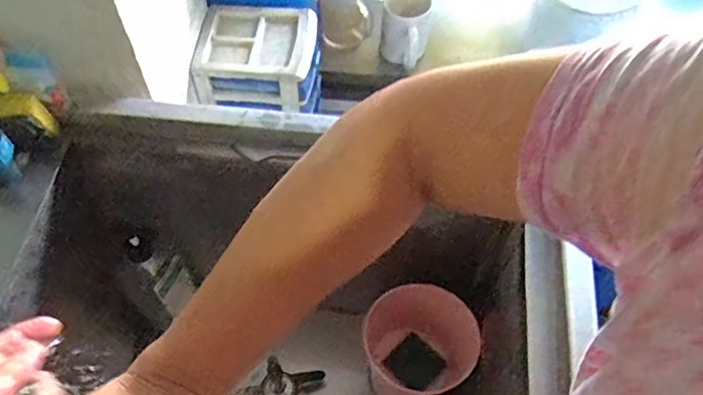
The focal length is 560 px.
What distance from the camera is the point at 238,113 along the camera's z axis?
63.4cm

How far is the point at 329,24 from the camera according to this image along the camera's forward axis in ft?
3.51

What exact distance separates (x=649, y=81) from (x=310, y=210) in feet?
0.58

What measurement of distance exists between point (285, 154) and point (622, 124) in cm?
42.6

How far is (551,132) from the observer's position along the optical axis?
27.2 cm

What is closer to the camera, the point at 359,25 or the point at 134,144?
the point at 134,144

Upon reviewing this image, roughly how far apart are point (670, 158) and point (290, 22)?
2.371 ft

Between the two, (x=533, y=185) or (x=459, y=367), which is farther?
(x=459, y=367)

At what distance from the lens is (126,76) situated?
2.119ft

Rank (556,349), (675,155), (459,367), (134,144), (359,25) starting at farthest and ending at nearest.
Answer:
(359,25) > (459,367) > (134,144) > (556,349) > (675,155)

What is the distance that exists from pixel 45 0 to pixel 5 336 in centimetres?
38.1

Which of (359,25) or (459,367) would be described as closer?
(459,367)

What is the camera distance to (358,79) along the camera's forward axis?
1.06 meters

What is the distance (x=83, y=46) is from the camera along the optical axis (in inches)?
24.27

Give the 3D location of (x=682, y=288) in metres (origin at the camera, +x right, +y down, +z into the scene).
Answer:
(0.143, 0.041, 0.256)

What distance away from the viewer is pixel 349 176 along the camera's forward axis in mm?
328

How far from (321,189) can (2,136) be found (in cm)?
43.1

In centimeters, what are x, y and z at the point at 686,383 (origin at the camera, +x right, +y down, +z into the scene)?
(14.2, 8.1, 24.5)

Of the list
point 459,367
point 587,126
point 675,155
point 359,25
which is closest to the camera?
point 675,155

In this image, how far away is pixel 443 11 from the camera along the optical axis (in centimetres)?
136.1

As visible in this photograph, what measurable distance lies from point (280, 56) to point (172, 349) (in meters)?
0.61

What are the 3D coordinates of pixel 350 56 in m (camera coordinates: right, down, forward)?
(-0.008, -0.257, 1.091)

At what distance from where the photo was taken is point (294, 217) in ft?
1.09
